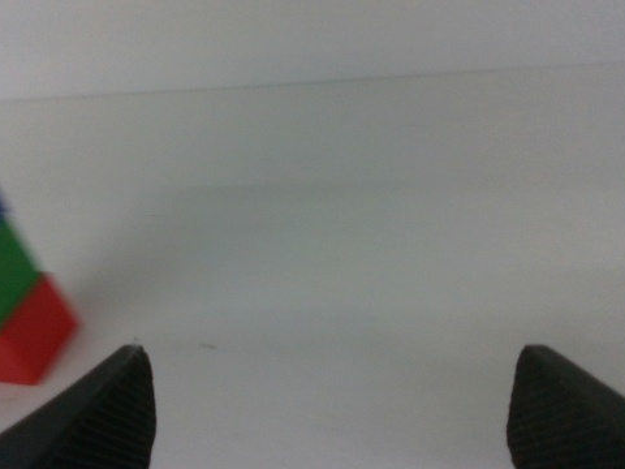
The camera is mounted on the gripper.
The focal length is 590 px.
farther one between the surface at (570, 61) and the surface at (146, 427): The surface at (570, 61).
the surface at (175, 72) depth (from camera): 62 centimeters.
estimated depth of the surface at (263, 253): 42 centimeters.
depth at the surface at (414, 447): 30 centimeters.
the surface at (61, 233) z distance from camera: 47 centimeters.
